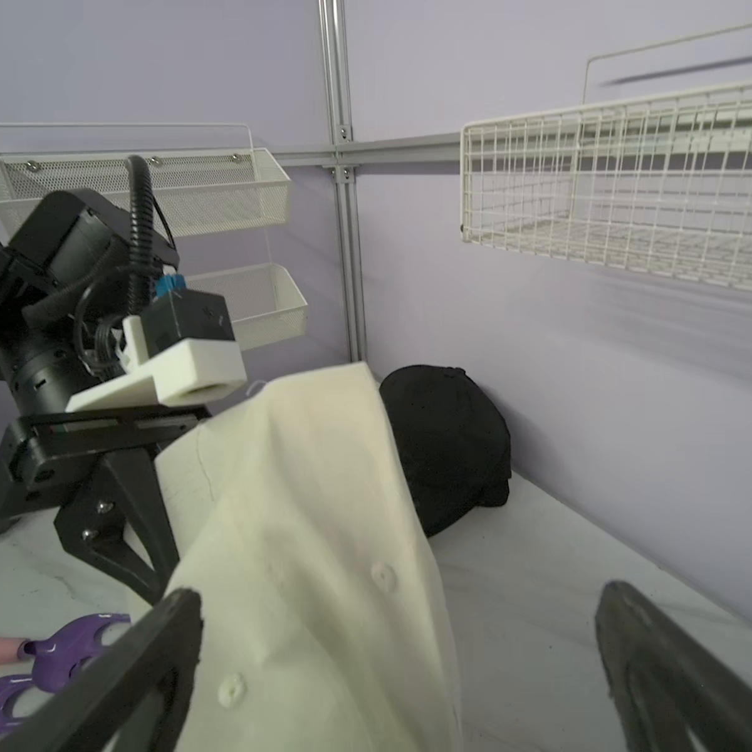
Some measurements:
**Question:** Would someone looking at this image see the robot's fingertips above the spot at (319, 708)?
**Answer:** Yes.

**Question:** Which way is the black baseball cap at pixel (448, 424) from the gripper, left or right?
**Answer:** Right.

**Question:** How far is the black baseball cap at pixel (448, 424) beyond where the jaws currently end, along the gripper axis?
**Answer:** 341 mm.

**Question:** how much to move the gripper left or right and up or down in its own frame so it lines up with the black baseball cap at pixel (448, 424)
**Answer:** Right 55 mm, down 181 mm.

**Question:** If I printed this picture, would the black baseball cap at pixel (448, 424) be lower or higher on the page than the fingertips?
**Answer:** Higher.

